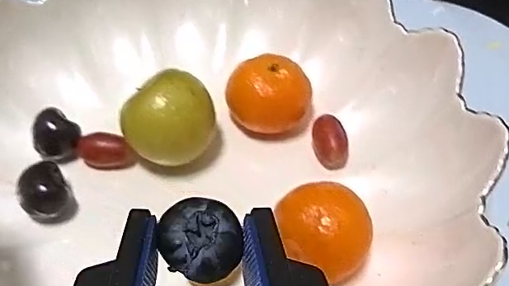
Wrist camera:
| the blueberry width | 2.0 cm |
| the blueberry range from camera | 11.4 cm |
